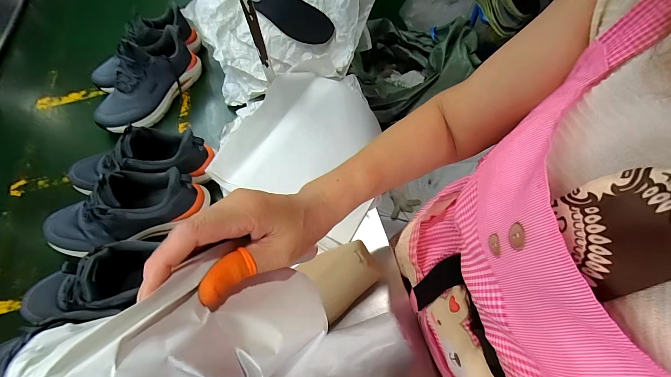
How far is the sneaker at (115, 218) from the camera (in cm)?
59.9
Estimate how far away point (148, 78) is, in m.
0.747
